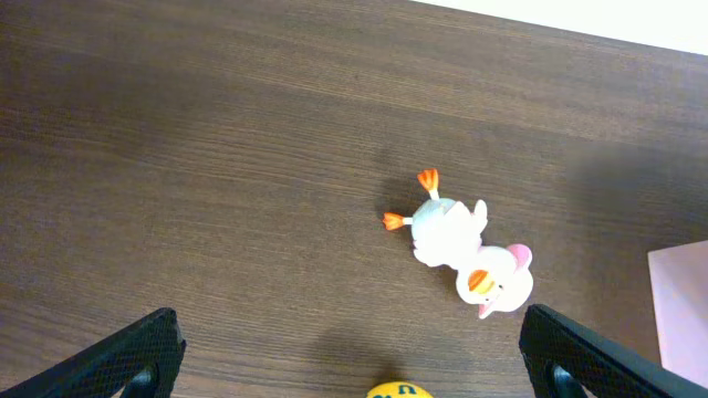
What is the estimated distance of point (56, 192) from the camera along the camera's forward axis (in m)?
0.307

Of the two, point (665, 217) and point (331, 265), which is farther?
point (665, 217)

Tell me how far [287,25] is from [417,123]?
17.9 cm

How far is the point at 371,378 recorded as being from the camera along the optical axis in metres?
0.286

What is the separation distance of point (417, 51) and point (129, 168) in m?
0.314

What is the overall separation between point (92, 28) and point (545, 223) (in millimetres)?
497

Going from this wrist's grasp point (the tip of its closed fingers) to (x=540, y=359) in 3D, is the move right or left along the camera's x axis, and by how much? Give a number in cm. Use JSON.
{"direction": "right", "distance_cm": 4.6}

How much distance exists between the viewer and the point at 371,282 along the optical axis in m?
0.311

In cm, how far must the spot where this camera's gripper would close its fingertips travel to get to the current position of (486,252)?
20.8

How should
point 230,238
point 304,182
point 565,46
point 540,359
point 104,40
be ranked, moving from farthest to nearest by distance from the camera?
point 565,46, point 104,40, point 304,182, point 230,238, point 540,359

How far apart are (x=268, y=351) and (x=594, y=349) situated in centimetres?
26.1

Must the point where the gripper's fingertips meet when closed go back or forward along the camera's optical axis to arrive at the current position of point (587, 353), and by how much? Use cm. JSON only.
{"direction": "back", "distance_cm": 2.5}

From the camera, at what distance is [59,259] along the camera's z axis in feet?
0.952

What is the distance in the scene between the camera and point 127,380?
0.073 meters

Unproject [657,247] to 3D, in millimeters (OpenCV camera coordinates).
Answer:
(299, 46, 350)

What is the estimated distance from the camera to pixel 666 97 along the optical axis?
41.4 centimetres

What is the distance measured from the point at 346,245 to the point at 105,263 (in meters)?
0.200

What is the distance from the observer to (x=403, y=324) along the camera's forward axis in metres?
0.302

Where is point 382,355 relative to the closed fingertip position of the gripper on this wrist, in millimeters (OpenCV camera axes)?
(23, 93, 197)

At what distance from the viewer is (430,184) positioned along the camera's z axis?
11.82 inches

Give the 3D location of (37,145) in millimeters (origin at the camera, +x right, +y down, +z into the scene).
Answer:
(-285, -49, 319)

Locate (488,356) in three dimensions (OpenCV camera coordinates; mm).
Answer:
(113, 132, 301)

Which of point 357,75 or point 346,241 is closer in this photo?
point 346,241

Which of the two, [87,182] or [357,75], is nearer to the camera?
[87,182]

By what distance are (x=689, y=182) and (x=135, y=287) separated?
55.0 cm

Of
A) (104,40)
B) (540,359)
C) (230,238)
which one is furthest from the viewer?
(104,40)

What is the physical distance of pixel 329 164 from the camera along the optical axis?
343mm
